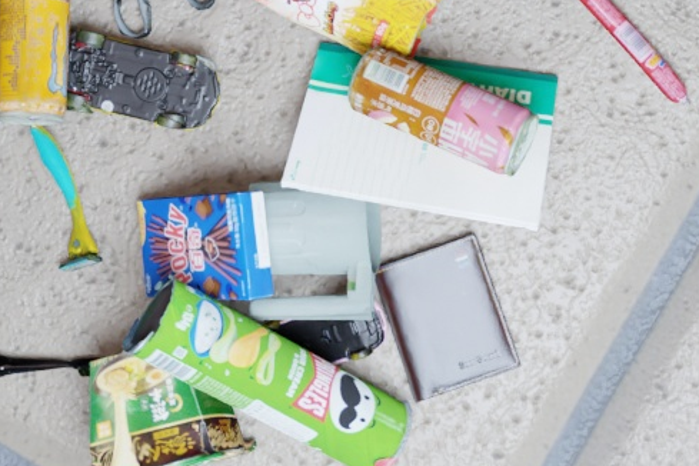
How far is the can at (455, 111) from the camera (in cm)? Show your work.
Edge pixels: (354, 73), (529, 147)
Real size ≈ 15.2 cm
Size in pixels = √((529 − 354)² + (147 − 73)²) = 190 px
Focal length ≈ 1310 px
Depth = focal length × real size / size in pixels = 1310 × 15.2 / 190 = 104.8 cm
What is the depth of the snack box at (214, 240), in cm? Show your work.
Edge pixels: (141, 246), (268, 246)
Real size ≈ 10.5 cm
Size in pixels = 268 − 141 = 127 px
Depth = focal length × real size / size in pixels = 1310 × 10.5 / 127 = 108.3 cm
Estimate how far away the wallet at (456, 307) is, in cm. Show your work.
Edge pixels: (422, 249), (468, 384)
Real size ≈ 12.2 cm
Size in pixels = √((468 − 422)² + (384 − 249)²) = 143 px
Depth = focal length × real size / size in pixels = 1310 × 12.2 / 143 = 111.8 cm
